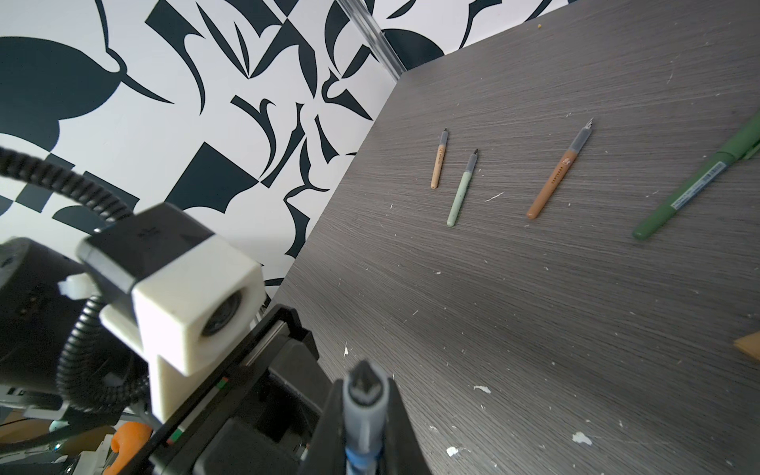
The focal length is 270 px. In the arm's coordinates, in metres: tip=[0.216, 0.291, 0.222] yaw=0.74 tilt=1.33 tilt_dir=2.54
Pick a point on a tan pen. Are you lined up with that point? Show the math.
Tan pen: at (582, 137)
Spot straight below the gripper: (546, 456)
Offset right in the picture ~ 0.157 m
Offset up in the picture ~ 0.247 m
Picture right, in the arm's axes = (cos(yaw), sin(yaw)) = (cos(0.74), sin(0.74)) = (0.738, 0.674)
Picture up, in the arm's axes = (-sin(yaw), cos(yaw)) = (-0.674, 0.738)
Move = offset right * picture right + offset up * picture up = 0.157 * (0.738, 0.674) + 0.247 * (-0.674, 0.738) = (-0.051, 0.288) m
Target = tip + move = (0.216, 0.291) + (-0.051, 0.288) = (0.165, 0.579) m
Length of the move = sqrt((-0.051)**2 + 0.288**2) = 0.292 m
Lined up (within 0.02 m)? 0.292 >= 0.02, so no
